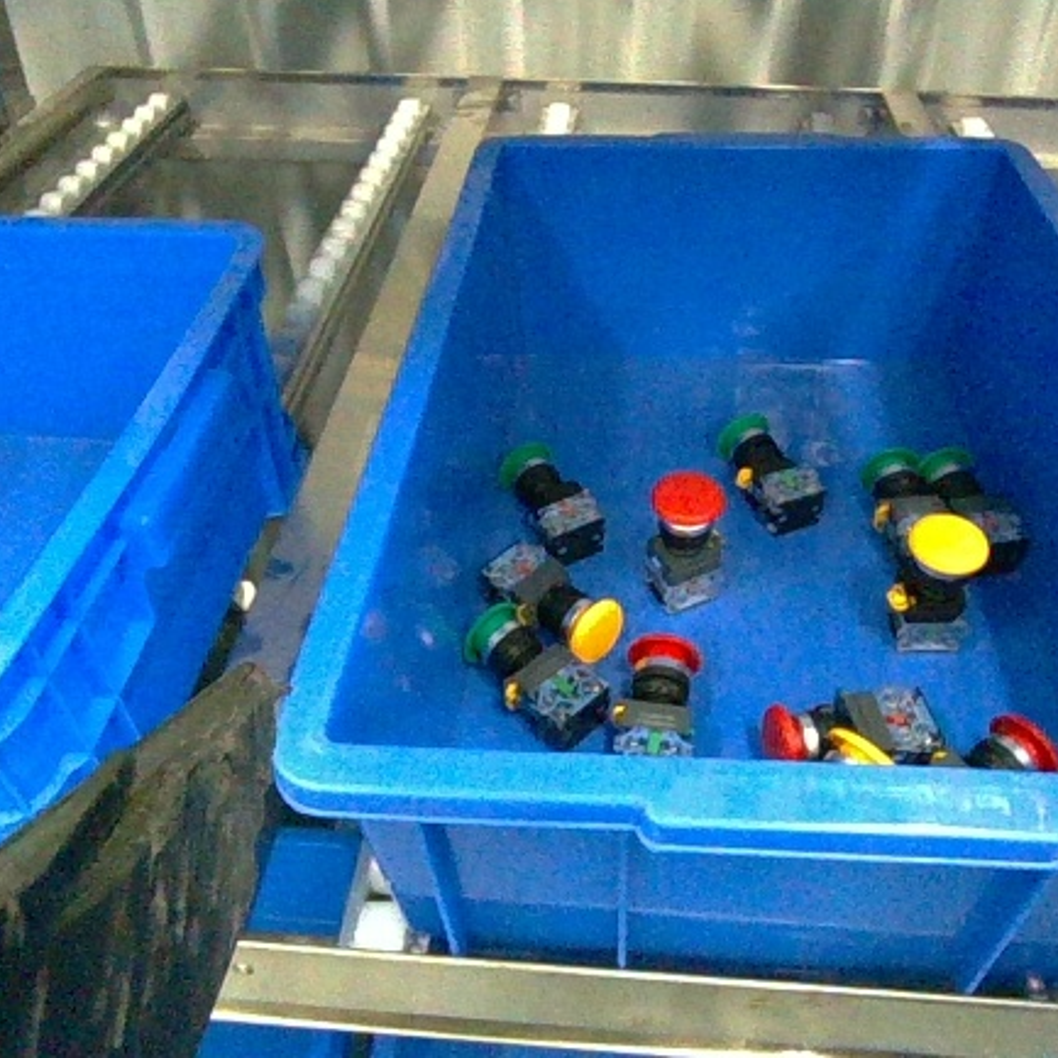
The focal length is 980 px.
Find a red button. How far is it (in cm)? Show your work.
Location: (685, 499)
Edges: (653, 499), (726, 499)
Span in the image = 726 − 653 = 73 px
Actual span ≈ 3.9 cm
Distance = focal length × actual span / span in the image = 980 × 3.9 / 73 = 52.4 cm
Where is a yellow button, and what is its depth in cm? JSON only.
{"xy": [946, 548], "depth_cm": 50.7}
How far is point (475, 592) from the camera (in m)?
0.543
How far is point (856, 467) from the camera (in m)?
0.646
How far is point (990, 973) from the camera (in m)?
0.382
